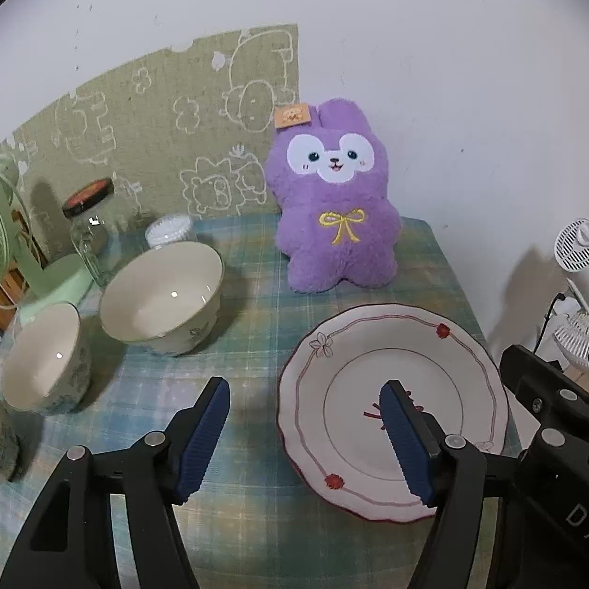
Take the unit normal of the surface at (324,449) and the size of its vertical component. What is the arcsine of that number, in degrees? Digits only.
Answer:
42
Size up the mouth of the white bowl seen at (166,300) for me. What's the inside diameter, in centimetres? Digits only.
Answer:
11.3
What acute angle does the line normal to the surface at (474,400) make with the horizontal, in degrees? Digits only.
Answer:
44
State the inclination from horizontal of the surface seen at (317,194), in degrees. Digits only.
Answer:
55
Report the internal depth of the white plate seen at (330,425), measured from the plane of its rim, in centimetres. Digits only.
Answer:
3.2
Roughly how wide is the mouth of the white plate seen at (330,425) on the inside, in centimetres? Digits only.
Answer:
16.0
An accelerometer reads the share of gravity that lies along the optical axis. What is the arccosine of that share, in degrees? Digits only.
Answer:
44
